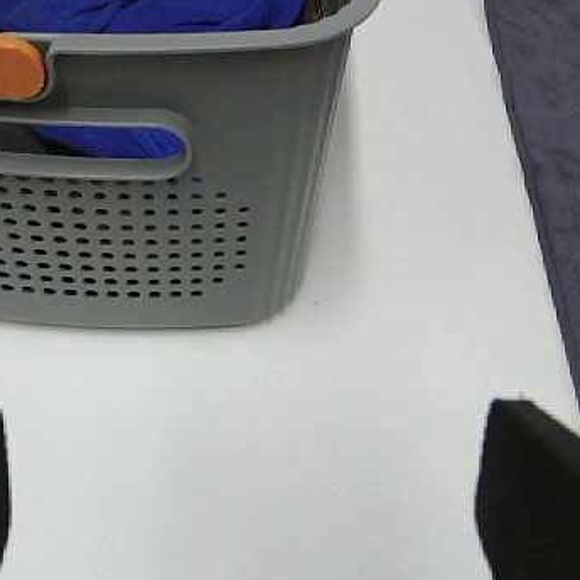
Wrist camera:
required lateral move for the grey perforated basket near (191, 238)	Left
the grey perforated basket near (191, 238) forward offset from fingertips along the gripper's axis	251 mm
